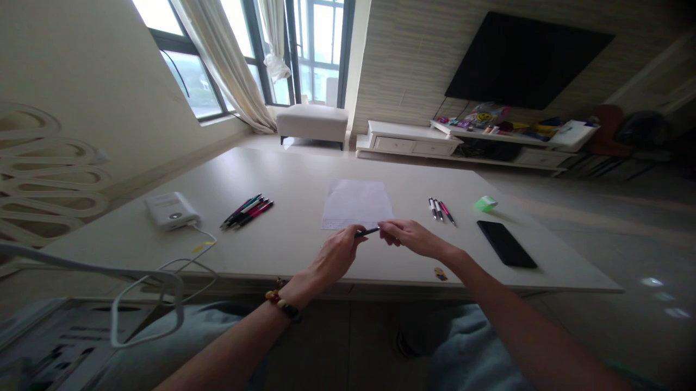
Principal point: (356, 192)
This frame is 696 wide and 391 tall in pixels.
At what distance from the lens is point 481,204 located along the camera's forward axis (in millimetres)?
583

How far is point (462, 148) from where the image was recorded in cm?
183.1

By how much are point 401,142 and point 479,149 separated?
956 mm

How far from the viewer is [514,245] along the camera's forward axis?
462mm

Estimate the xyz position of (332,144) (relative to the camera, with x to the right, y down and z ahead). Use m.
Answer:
(-0.282, -0.739, 2.004)

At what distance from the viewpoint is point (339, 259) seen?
0.273m

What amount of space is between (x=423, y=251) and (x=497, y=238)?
362 mm

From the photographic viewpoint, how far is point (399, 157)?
6.475 ft

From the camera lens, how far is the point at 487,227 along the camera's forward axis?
509 mm

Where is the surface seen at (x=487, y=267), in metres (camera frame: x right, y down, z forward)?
(0.310, 0.238, 0.408)

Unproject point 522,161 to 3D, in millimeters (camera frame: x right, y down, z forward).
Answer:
(1900, -474, 1968)

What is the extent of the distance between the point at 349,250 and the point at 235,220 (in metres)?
0.318

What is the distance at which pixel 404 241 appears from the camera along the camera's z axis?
10.88 inches

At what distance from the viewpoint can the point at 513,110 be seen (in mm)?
1780

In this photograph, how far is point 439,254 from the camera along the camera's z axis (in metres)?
0.258

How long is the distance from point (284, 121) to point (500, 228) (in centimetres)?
182.2
